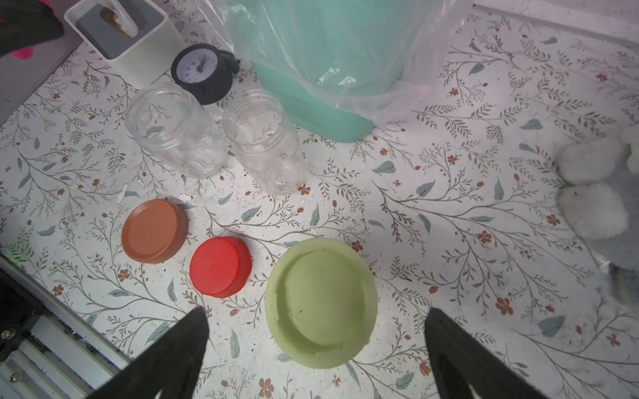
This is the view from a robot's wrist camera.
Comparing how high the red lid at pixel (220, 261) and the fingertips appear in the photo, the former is higher.
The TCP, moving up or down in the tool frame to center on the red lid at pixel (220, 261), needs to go 4.1 inches down.
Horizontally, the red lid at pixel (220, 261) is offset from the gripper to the left.
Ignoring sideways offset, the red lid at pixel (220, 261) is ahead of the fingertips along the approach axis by 5.9 inches.
